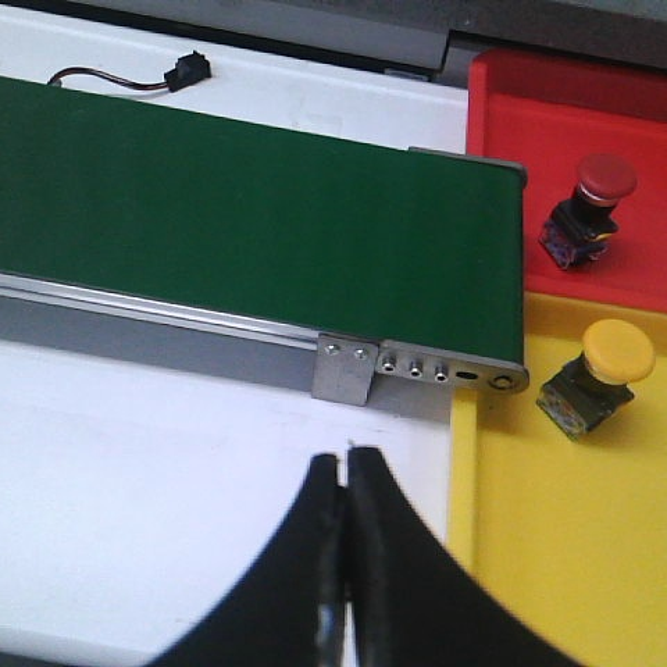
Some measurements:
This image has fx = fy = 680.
Q: Forward gap along the gripper's pointing direction between gripper tips and the yellow tray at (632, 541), in mm? Answer in JSON.
A: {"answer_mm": 216}
Q: Break down the path from the hand to the red-capped button at (609, 179) into its three gripper-frame parts. (in mm) Answer in JSON. Positive means right and down and forward.
A: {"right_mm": 164, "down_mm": 0, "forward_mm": 339}
Q: Could you tell me the side and height adjustment to line the gripper up with the yellow tray, in mm? Answer in JSON. Positive means right and down.
A: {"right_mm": 156, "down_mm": 177}
Q: Which direction and how far sideways to align the fingertips with the yellow-capped button at (617, 350), in mm? Answer in JSON. Count right as positive.
A: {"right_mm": 141}
Q: how much further forward from the gripper tips to the yellow-capped button at (617, 350)
(in mm) Answer in JSON.
A: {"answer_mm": 234}
